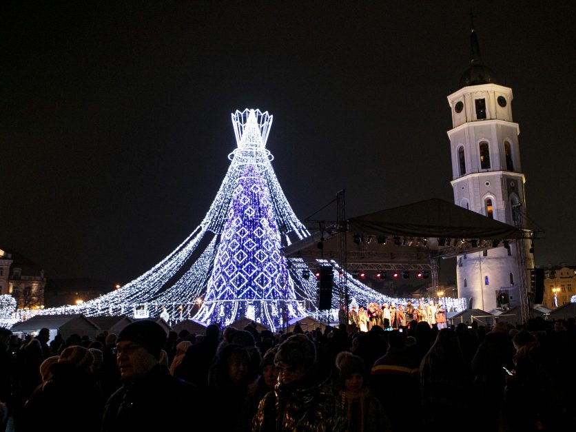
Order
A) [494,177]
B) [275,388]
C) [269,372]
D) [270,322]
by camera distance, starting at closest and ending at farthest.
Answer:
[275,388] → [269,372] → [270,322] → [494,177]

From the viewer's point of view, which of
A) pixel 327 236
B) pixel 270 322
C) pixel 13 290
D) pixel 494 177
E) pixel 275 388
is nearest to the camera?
pixel 275 388

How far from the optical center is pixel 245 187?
2542cm

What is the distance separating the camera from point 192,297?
28.2 metres

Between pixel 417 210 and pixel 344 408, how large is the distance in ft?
51.1

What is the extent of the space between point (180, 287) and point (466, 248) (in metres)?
14.5

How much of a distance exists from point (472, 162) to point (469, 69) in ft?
27.1

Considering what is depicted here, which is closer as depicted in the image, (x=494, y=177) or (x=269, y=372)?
(x=269, y=372)

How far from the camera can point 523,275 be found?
23.8 metres

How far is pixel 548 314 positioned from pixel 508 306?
10964mm

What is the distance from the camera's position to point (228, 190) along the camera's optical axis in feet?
82.5

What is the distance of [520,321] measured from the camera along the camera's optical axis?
3132cm

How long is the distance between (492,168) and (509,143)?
9.40 ft

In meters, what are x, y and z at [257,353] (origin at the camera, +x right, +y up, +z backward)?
(-0.27, -1.22, -4.69)

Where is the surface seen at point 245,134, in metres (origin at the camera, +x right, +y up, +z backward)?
(-2.02, 3.88, -25.42)

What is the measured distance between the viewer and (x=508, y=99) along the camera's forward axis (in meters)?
40.0

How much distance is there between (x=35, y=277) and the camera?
2522 inches

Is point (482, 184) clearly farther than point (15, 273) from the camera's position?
No

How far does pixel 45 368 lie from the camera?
4.52 metres

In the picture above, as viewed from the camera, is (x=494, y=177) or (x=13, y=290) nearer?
(x=494, y=177)

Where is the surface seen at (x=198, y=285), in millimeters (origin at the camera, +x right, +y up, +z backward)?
(-4655, -3633, -27849)

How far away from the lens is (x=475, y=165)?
1513 inches

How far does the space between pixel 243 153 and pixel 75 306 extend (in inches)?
483
